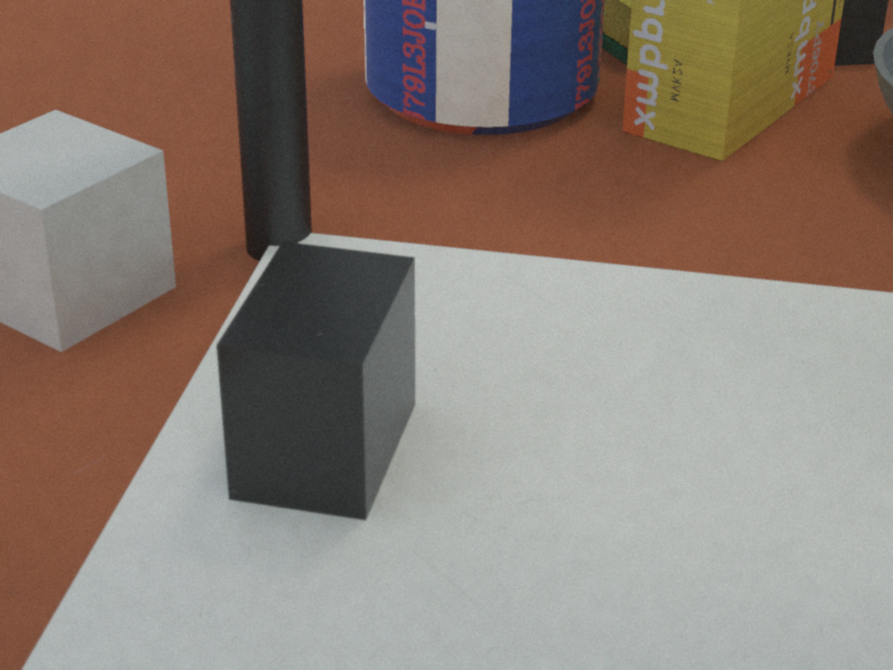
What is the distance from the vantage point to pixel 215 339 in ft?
1.466

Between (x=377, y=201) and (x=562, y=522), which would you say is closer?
(x=562, y=522)

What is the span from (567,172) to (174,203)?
132 mm

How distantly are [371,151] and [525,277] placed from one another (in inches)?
4.27

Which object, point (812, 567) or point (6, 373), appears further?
point (6, 373)

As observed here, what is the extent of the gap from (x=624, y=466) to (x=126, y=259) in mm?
158

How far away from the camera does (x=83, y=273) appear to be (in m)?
0.449

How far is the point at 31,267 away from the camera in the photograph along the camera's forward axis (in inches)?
17.43

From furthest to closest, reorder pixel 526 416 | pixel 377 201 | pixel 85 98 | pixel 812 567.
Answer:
pixel 85 98 > pixel 377 201 > pixel 526 416 > pixel 812 567

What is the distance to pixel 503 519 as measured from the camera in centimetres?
38.2

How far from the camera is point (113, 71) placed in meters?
0.617

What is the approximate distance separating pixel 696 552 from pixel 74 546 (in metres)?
0.146

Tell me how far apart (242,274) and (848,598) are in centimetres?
21.4

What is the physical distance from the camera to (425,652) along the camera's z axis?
0.344 meters

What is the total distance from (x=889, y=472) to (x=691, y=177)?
0.570ft

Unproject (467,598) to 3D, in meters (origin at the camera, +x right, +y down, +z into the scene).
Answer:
(0.005, 0.058, 0.358)

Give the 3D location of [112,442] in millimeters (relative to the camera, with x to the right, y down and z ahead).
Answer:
(-86, 28, 416)

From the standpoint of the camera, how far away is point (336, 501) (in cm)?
38.0

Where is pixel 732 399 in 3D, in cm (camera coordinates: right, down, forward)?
(7.5, 1.7, 42.4)

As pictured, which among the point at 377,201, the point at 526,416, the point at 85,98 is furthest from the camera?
the point at 85,98

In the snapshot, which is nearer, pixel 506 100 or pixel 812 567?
pixel 812 567

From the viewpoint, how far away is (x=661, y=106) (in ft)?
1.840

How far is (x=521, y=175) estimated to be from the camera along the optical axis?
547 mm
